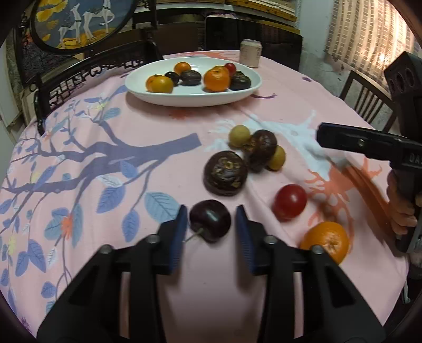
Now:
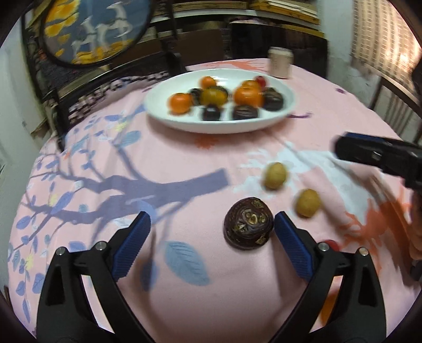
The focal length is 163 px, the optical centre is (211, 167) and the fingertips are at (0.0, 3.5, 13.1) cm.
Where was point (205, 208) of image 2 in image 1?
[181, 163]
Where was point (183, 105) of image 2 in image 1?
[160, 84]
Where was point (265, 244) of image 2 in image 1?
[239, 190]
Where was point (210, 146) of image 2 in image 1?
[184, 117]
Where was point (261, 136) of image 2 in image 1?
[228, 109]
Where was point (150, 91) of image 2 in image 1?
[128, 75]
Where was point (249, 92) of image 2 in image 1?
[218, 74]
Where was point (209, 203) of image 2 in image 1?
[185, 159]
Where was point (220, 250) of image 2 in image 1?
[197, 196]
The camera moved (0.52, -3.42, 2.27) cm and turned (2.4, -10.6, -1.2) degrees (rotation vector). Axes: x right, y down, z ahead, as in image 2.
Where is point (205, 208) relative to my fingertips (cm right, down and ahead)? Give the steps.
Match in image 1: (181, 163)
Lens distortion: small
With the camera's turn undone = (181, 163) rotated by (-2.4, 10.6, 1.2) degrees = (212, 170)
Parallax in y = 170 - 208 = -38 px
Pixels from centre = 170 - 167 = 3 px
Depth = (focal length * move down - pixels from centre * move ahead) / parallax = (163 * (-3.42) - 3 * 2.27) / (-38) = (-557.46 - 6.81) / (-38) = -564.27 / (-38) = 14.8 cm
Right of the camera = (x - centre x) * depth / focal length = (205 - 211) * 14.8 / 163 = -0.5 cm
Down from the camera = (y - centre y) * depth / focal length = (208 - 167) * 14.8 / 163 = 3.7 cm
From the fingertips = (right, down, depth) - fingertips = (-0.5, 3.7, 14.8) - (0.0, 3.5, 13.1) = (-0.5, 0.2, 1.7) cm
Between the fingers? no
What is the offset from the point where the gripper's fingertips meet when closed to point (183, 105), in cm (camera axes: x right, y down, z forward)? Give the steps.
Match in image 1: (160, 84)
Lens distortion: too large to triangulate
Depth by eye ≈ 23.1 cm
Right of the camera ≈ -4.1 cm
Down from the camera ≈ -9.4 cm
From the fingertips = (right, down, depth) - fingertips = (-4.1, -9.4, 23.1) - (0.0, 3.5, 13.1) = (-4.1, -12.9, 10.0) cm
Between the fingers? no
